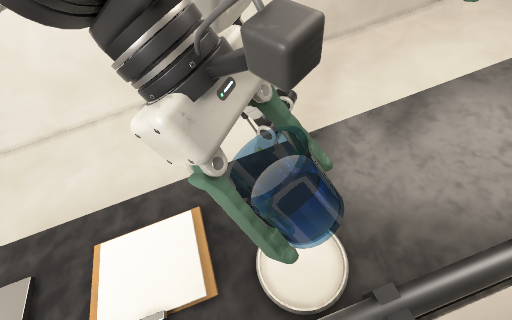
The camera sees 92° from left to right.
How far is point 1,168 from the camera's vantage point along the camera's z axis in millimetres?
2064

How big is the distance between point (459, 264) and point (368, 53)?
2165 mm

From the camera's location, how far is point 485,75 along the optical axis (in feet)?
2.263

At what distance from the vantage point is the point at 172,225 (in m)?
0.569

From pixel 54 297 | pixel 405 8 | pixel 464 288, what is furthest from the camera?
pixel 405 8

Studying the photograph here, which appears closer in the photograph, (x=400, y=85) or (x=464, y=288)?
(x=464, y=288)

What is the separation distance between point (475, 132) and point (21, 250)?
1.148 meters

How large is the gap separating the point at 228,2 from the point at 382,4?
9.170 feet

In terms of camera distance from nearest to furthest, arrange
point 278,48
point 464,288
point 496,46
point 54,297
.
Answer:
point 278,48, point 464,288, point 54,297, point 496,46

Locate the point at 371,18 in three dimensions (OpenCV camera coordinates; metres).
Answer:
(1.086, -1.331, 2.321)

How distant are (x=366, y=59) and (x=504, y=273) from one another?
6.859ft

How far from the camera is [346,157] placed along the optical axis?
24.14 inches

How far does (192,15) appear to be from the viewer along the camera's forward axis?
137mm

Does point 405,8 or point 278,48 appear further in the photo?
point 405,8

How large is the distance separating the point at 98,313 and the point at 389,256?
0.581 meters

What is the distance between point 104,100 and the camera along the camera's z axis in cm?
210.3

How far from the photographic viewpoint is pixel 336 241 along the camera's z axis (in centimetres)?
49.4

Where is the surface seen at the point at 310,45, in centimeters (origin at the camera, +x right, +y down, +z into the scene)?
(2.0, -4.2, 9.1)

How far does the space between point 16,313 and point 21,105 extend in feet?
6.801

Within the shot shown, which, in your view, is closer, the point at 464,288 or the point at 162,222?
the point at 464,288

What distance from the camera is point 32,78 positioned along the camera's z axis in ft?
5.914

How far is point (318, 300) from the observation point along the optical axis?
447mm

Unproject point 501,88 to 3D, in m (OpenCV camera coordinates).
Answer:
(0.652, -0.190, 0.656)
